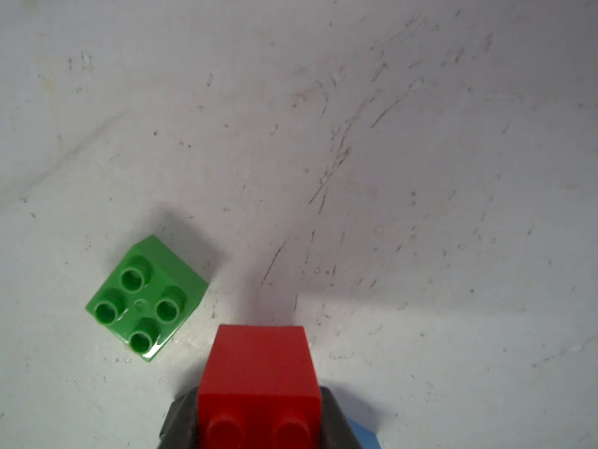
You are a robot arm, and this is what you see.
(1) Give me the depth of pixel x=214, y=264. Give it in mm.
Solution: It's roughly 126 mm from the lens.
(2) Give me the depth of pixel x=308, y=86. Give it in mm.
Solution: It's roughly 119 mm from the lens.
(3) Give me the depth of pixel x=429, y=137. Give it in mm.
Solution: It's roughly 127 mm from the lens.
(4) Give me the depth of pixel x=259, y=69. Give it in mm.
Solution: It's roughly 116 mm from the lens.
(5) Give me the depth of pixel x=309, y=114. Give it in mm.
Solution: It's roughly 121 mm from the lens.
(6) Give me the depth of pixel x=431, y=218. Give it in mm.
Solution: It's roughly 132 mm from the lens.
